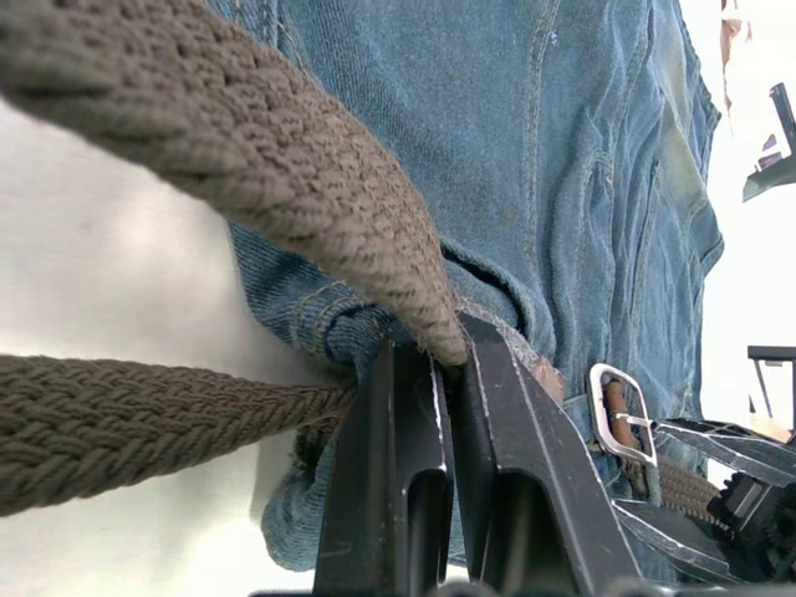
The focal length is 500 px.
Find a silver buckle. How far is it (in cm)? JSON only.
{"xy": [648, 457], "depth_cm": 21.6}
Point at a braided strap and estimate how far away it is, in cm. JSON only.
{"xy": [156, 80], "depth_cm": 4.5}
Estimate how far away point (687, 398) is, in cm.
36.9
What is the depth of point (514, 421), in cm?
6.4
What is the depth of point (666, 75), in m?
0.34
